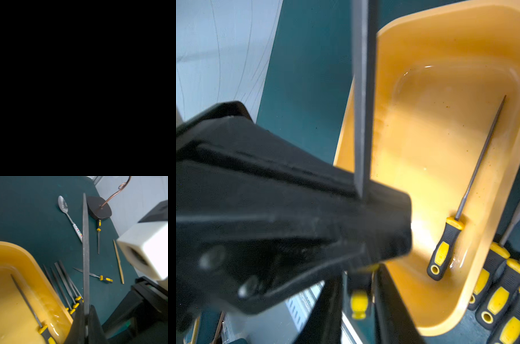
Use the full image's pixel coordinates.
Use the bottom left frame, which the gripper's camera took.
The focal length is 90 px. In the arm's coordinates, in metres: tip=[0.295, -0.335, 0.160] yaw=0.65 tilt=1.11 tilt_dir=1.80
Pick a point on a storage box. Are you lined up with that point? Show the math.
Storage box: pixel (19, 248)
Where the gripper would land, going straight down: (43, 311)
Offset right in the picture ≈ -0.071 m
Offset up in the picture ≈ 0.083 m
Picture right, in the arm's axes = (cos(yaw), sin(yaw)) = (cos(0.65), sin(0.65)) = (0.796, 0.605)
Picture up, in the arm's axes = (-sin(yaw), cos(yaw)) = (-0.605, 0.796)
Move = offset right * picture right + offset up * picture up = -0.071 * (0.796, 0.605) + 0.083 * (-0.605, 0.796) = (-0.107, 0.023) m
Target = tip + move = (0.295, -0.335) + (-0.107, 0.023) = (0.188, -0.312) m
Distance to move = sqrt((-0.107)^2 + 0.023^2) = 0.109 m
Lined up (within 0.02 m)? 0.109 >= 0.02, so no
